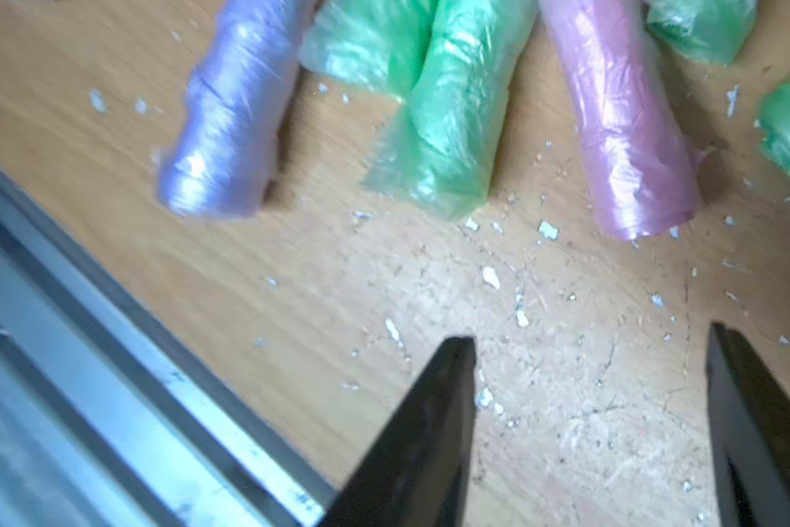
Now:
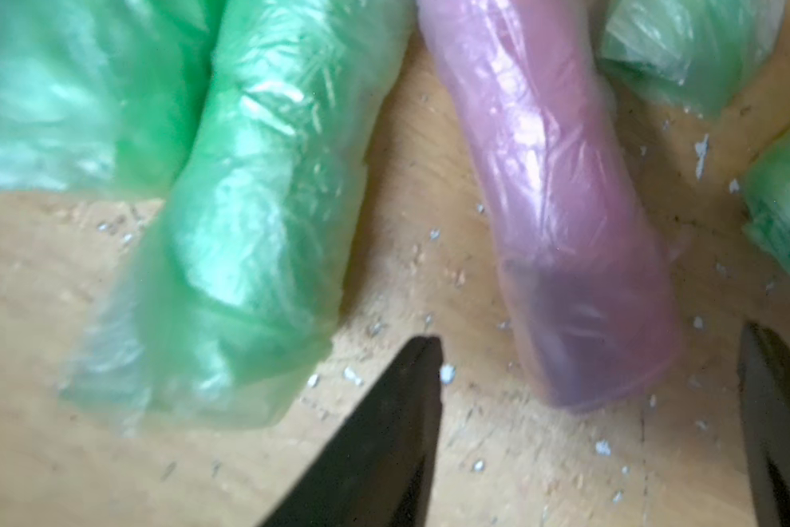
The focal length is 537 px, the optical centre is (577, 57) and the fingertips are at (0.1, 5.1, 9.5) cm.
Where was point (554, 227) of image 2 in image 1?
[610, 117]
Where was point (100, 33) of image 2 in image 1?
[386, 7]
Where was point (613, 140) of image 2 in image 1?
[653, 71]
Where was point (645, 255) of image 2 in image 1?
[671, 141]
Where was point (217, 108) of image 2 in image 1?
[434, 47]
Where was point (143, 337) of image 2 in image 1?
[398, 152]
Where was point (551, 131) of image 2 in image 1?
[608, 59]
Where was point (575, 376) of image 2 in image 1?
[620, 209]
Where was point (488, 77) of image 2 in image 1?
[573, 29]
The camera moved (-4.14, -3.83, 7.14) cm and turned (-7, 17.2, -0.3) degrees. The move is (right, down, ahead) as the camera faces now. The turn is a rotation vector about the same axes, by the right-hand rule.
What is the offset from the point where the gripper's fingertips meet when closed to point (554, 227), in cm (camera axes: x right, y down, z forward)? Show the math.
Same point in image 1: (610, 117)
Lens distortion: small
Without the rotation = (610, 117) rotated by (7, -17.2, 0.3) degrees = (446, 51)
Shift in y = 51 - 227 = -176 px
Pixels from centre = 51 - 57 = -6 px
Depth = (focal length * move down - pixels from centre * move ahead) / shift = (537 * (-3.83) - (-6) * 7.14) / (-176) = (-2056.71 - (-42.84)) / (-176) = -2013.87 / (-176) = 11.4 cm
Right of the camera ≈ -0.5 cm
Down from the camera ≈ 3.4 cm
Offset = (right, down, depth) - fingertips = (-0.5, 3.4, 11.4) - (0.1, 5.1, 9.5) = (-0.6, -1.7, 1.9) cm
Between the fingers? no
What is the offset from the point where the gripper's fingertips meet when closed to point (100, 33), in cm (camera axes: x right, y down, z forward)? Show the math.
Same point in image 1: (386, 7)
Lens distortion: small
Without the rotation = (386, 7) rotated by (7, -17.2, 0.3) degrees = (169, -78)
Shift in y = -78 - 33 = -111 px
Pixels from centre = -78 - 57 = -135 px
Depth = (focal length * move down - pixels from centre * move ahead) / shift = (537 * (-3.83) - (-135) * 7.14) / (-111) = (-2056.71 - (-963.9)) / (-111) = -1092.81 / (-111) = 9.8 cm
Right of the camera = (x - centre x) * depth / focal length = (100 - 577) * 9.8 / 537 = -8.7 cm
Down from the camera = (y - centre y) * depth / focal length = (33 - 57) * 9.8 / 537 = -0.4 cm
Offset = (right, down, depth) - fingertips = (-8.7, -0.4, 9.8) - (0.1, 5.1, 9.5) = (-8.8, -5.5, 0.3) cm
Between the fingers? no
